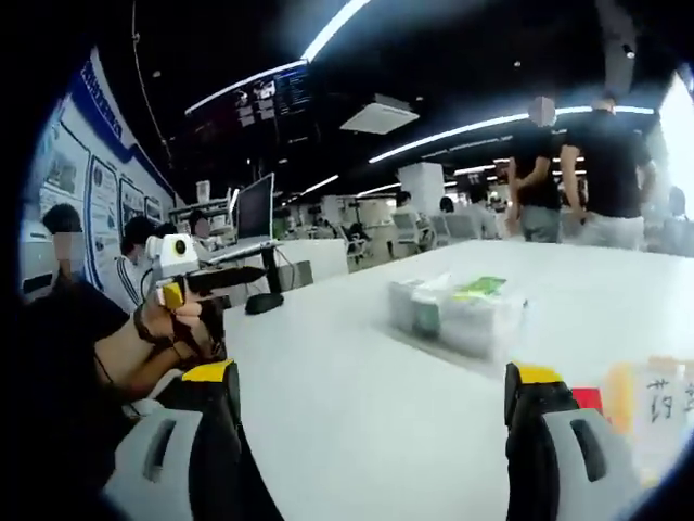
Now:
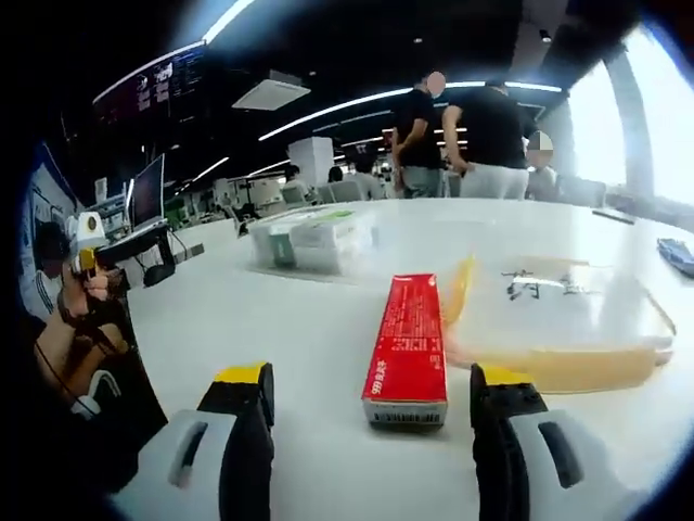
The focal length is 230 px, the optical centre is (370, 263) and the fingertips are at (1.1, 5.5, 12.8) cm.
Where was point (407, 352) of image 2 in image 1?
out of view
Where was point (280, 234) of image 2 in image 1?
[425, 303]
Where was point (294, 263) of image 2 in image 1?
[437, 335]
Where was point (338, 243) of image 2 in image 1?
[495, 329]
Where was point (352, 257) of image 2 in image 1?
[505, 343]
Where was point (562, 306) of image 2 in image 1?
out of view
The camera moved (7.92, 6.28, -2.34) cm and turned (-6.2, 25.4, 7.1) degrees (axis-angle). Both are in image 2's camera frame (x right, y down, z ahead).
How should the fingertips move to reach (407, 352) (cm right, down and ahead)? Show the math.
Same point in image 1: out of view, so can't triangulate
Depth ≈ 12.1 cm
Right of the camera ≈ 2.0 cm
Down from the camera ≈ 5.0 cm
From the fingertips = (right, down, depth) - fingertips = (2.0, 5.0, 12.1) - (1.1, 5.5, 12.8) = (0.9, -0.5, -0.7) cm
Would closing now pinch that exact spot? yes
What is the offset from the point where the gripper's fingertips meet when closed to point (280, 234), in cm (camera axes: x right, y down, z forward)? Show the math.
Same point in image 1: (425, 303)
Lens distortion: too large to triangulate
Depth ≈ 32.8 cm
Right of the camera ≈ -13.7 cm
Down from the camera ≈ -4.4 cm
From the fingertips = (right, down, depth) - fingertips = (-13.7, -4.4, 32.8) - (1.1, 5.5, 12.8) = (-14.8, -9.9, 20.0) cm
Would closing now pinch that exact spot? no
